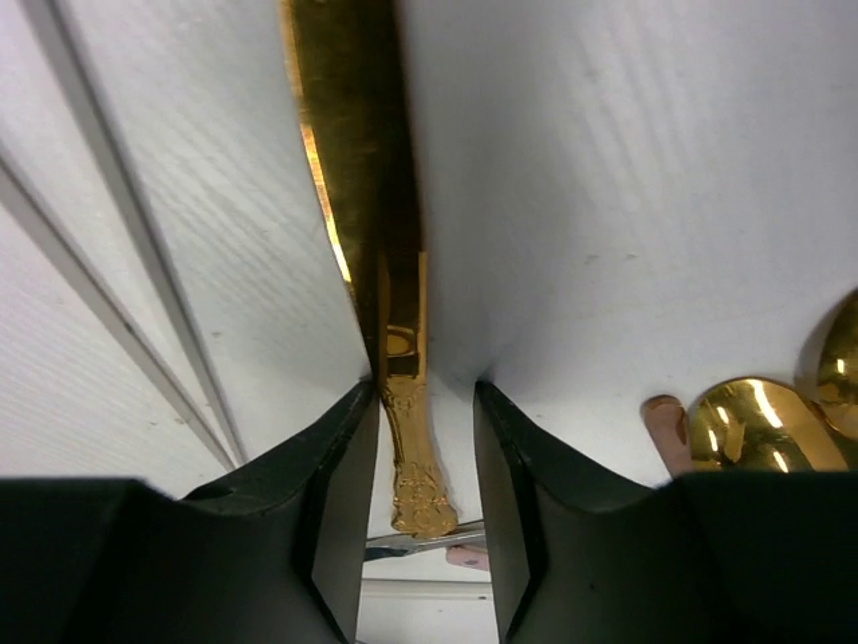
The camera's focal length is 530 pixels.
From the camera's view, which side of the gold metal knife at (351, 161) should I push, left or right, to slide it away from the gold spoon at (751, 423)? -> right
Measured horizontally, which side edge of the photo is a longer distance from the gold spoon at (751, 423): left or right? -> left
